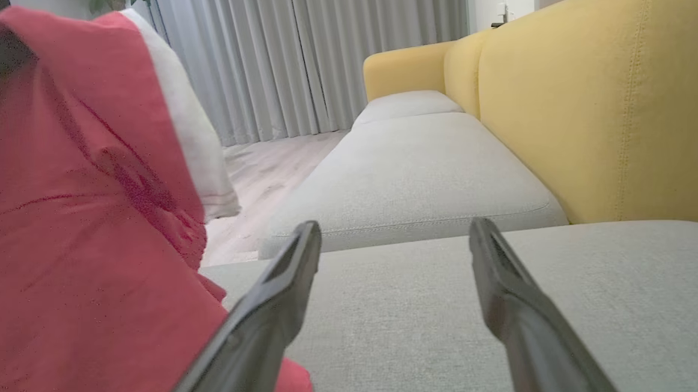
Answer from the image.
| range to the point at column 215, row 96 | 154.3 in |
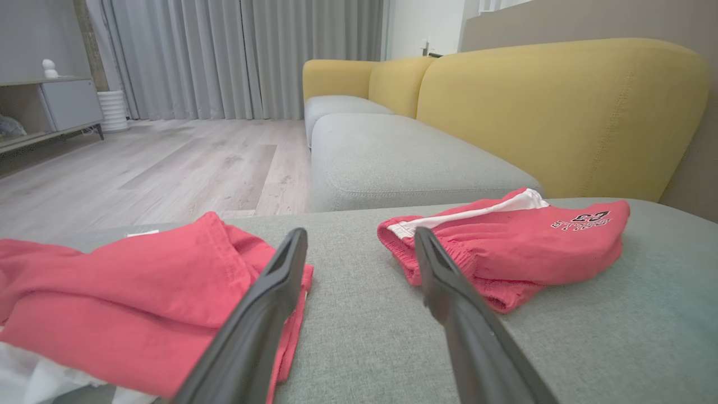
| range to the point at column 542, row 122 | 29.5 in |
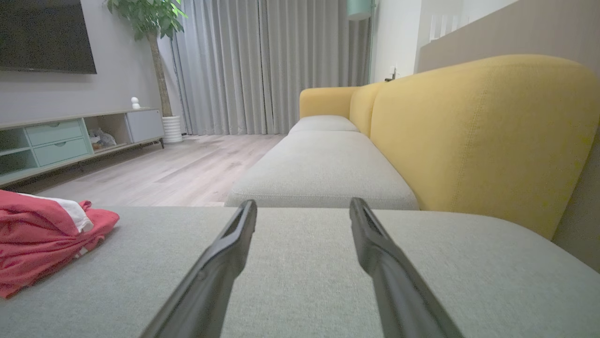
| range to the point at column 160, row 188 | 64.6 in |
